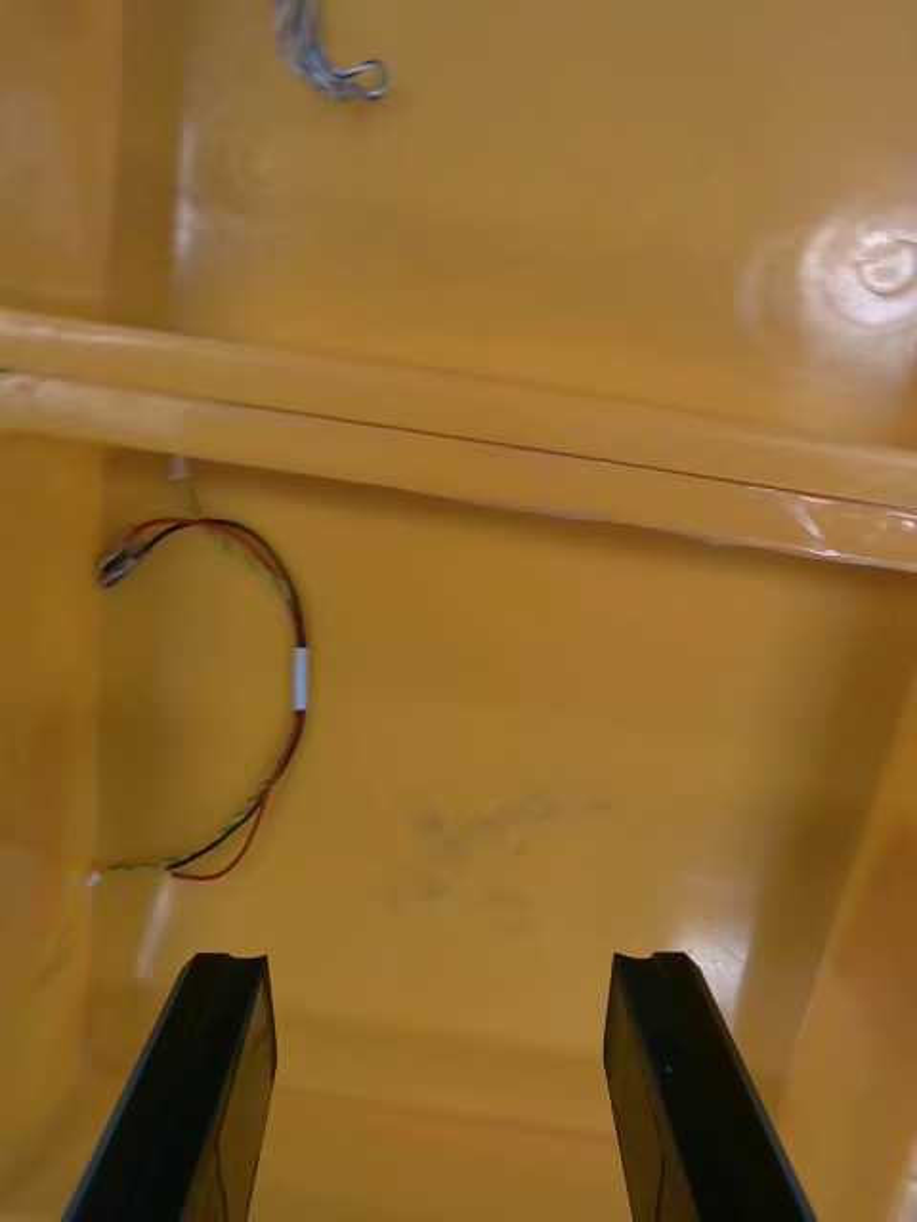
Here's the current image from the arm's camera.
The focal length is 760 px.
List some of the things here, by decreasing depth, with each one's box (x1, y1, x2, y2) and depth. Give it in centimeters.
- red and black cable: [97, 517, 308, 882]; 27.0 cm
- yellow plastic bin: [0, 0, 917, 1222]; 25.5 cm
- gray cable: [275, 0, 392, 101]; 23.0 cm

